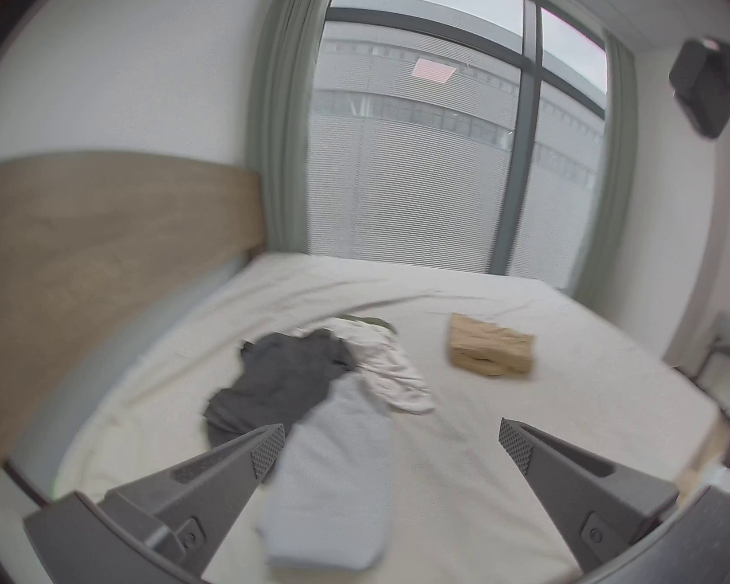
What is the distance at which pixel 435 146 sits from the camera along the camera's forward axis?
4.321ft

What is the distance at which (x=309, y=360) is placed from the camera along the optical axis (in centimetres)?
45.8

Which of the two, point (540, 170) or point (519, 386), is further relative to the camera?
point (540, 170)

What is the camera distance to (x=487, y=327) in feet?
2.185

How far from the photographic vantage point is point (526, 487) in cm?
22.9

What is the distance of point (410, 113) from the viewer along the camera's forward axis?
123.5 cm

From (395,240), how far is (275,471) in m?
1.440

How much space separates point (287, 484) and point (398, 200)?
4.951 ft

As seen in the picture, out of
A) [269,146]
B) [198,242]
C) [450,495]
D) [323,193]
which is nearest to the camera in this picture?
[450,495]

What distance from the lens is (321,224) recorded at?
4.802 ft

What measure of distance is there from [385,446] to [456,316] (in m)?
0.519

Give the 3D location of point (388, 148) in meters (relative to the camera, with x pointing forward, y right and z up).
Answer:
(1.319, 0.133, 0.907)

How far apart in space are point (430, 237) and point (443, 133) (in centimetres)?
70.9

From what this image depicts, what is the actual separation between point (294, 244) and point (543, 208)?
5.781 feet

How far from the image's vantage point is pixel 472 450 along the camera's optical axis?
0.313 metres

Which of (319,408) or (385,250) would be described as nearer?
(319,408)

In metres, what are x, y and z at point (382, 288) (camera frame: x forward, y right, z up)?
(0.980, 0.072, 0.018)

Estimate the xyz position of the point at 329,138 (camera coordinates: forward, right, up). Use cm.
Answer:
(128.4, -23.1, 94.9)

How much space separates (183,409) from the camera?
0.333 m

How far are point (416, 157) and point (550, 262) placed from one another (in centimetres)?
132.2

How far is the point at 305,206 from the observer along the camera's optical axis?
1304 mm

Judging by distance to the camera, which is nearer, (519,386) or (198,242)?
(519,386)

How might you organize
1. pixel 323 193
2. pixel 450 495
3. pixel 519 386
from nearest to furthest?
pixel 450 495, pixel 519 386, pixel 323 193
